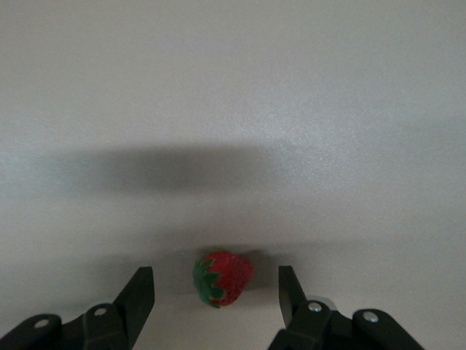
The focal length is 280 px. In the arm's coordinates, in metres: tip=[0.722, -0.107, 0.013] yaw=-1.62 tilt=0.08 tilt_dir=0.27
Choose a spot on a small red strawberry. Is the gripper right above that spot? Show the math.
Small red strawberry: pixel (222, 273)
Spot straight below the gripper: (216, 278)
Error right in the picture: about 0.004 m
Error up in the picture: about 0.005 m
Picture right, in the arm's axes = (cos(yaw), sin(yaw)) = (cos(-1.62), sin(-1.62)) = (-0.049, -0.999)
Picture up, in the arm's axes = (-sin(yaw), cos(yaw)) = (0.999, -0.049)
Move = error right * picture right + error up * picture up = 0.004 * (-0.049, -0.999) + 0.005 * (0.999, -0.049) = (0.005, -0.004) m
Target = tip + move = (0.722, -0.107) + (0.005, -0.004) = (0.727, -0.111) m
Length of the move = sqrt(0.005^2 + (-0.004)^2) = 0.006 m
Lined up (within 0.02 m)? 0.006 < 0.02, so yes
